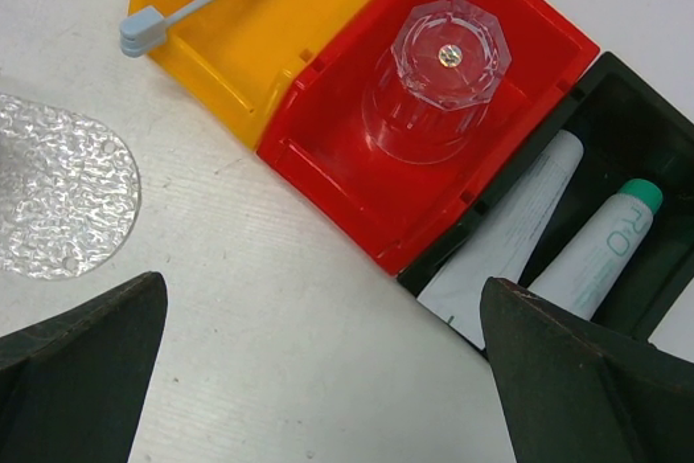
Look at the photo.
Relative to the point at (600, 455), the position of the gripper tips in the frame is higher.
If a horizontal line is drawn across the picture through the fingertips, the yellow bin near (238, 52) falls above it.
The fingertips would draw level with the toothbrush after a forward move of 206 mm.
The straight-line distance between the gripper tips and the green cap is 289 mm.
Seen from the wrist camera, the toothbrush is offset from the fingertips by 108 mm to the left.
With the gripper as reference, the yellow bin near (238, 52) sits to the left.
